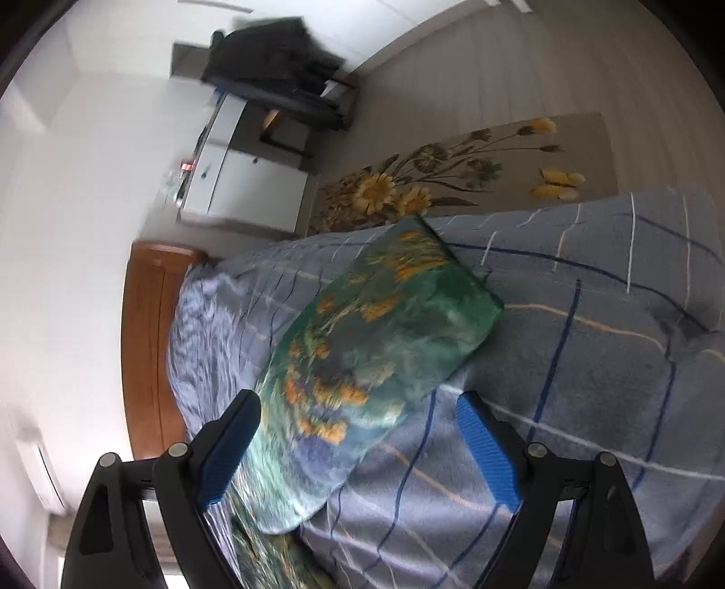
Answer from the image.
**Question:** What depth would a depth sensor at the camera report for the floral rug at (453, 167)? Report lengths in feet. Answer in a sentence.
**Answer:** The scene depth at the floral rug at (453, 167) is 2.7 feet.

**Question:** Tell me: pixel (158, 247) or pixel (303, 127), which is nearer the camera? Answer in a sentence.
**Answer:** Comparing pixel (158, 247) with pixel (303, 127), the nearer to the camera is pixel (158, 247).

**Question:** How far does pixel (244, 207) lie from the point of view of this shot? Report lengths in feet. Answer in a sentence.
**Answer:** Along the camera's viewing axis, pixel (244, 207) is 4.8 feet out.

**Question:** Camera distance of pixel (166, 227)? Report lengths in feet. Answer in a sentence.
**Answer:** Pixel (166, 227) sits 5.2 feet from the camera.

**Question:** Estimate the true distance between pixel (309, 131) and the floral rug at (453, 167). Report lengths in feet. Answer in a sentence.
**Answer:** A string stretched from pixel (309, 131) to the floral rug at (453, 167) would measure 5.4 feet.

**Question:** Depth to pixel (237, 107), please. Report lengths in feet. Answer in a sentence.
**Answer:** From the viewpoint of this photo, pixel (237, 107) is 4.2 feet away.

